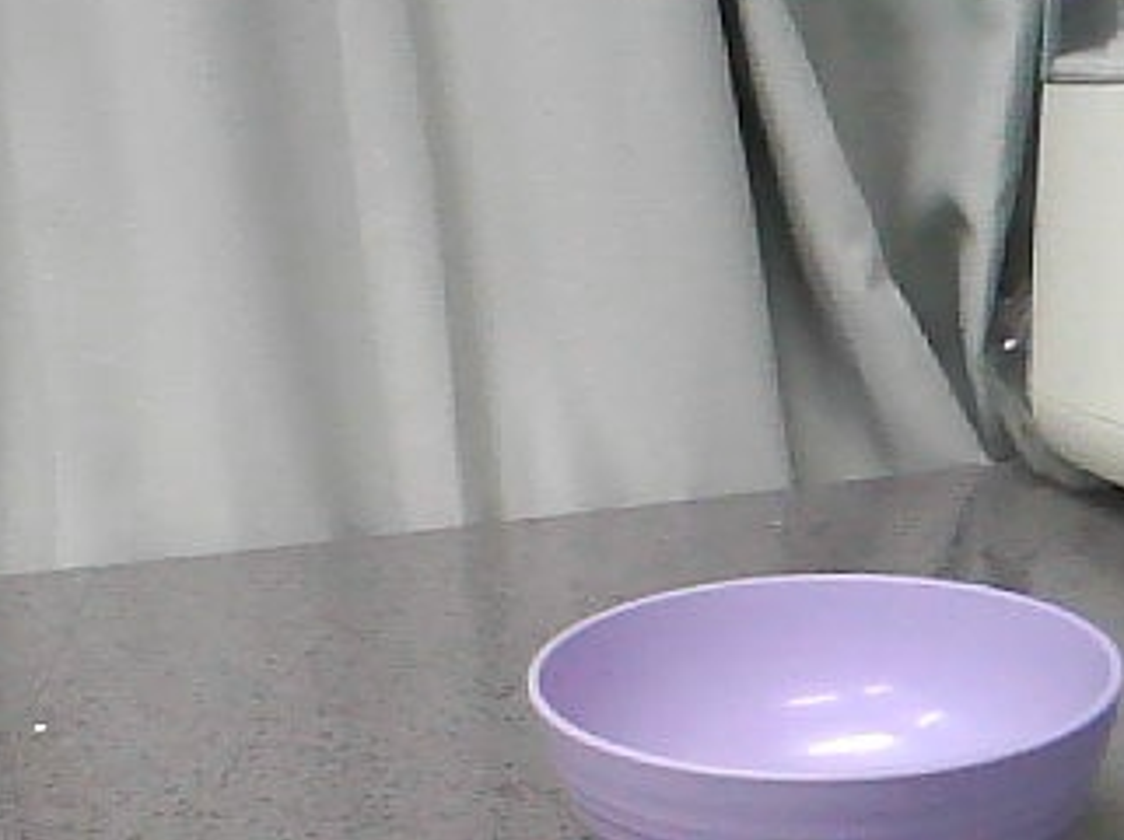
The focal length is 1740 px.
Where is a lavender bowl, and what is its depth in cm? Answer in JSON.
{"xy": [908, 694], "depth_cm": 47.6}
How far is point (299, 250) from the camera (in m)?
0.76
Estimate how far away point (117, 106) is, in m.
0.74
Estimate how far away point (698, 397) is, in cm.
77.7
